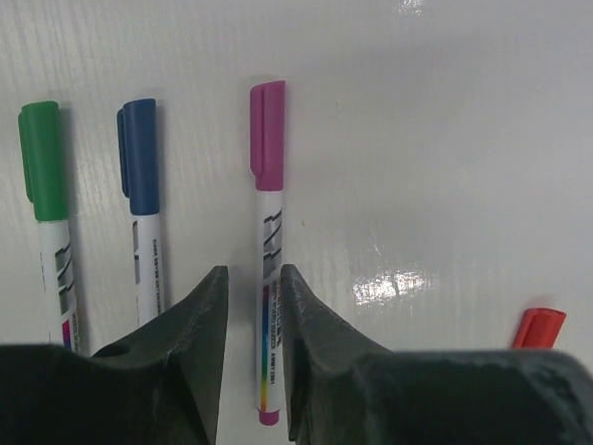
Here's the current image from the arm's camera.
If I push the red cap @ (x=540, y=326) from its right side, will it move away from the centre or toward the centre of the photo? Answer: toward the centre
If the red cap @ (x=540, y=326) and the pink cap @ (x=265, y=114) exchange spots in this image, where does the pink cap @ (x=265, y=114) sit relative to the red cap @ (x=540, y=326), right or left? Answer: right
